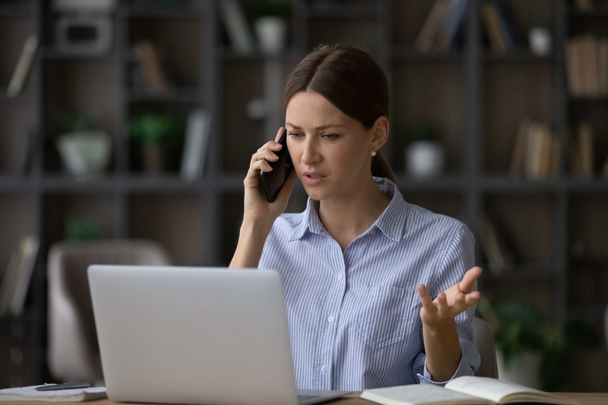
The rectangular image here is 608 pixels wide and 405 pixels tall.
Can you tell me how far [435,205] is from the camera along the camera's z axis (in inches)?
293

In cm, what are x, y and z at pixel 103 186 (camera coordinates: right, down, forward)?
(-110, -9, 691)

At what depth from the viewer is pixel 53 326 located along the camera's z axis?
18.6ft

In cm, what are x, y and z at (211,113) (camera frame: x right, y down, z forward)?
(-51, -49, 691)

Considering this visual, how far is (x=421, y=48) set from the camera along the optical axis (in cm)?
706

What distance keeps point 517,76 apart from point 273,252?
14.5 ft

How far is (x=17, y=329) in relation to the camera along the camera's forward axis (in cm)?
708

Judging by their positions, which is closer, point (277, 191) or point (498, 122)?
point (277, 191)

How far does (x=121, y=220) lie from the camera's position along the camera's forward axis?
7.02 m

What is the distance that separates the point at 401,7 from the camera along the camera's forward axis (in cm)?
732

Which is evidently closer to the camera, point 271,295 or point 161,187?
point 271,295

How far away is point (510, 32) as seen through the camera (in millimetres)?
6937

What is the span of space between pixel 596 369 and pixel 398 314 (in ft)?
15.8

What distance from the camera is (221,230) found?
285 inches

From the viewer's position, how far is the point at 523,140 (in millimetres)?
7047

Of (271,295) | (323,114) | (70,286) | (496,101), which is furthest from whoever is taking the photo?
(496,101)

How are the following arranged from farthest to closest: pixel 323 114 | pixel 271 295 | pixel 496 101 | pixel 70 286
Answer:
1. pixel 496 101
2. pixel 70 286
3. pixel 323 114
4. pixel 271 295

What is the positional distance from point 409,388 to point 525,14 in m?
5.42

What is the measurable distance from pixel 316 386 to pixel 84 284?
3.48 meters

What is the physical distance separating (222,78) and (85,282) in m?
1.75

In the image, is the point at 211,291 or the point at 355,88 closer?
the point at 211,291

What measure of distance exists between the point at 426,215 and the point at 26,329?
4.63m

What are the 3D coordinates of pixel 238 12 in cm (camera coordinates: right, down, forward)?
(-36, -105, 693)
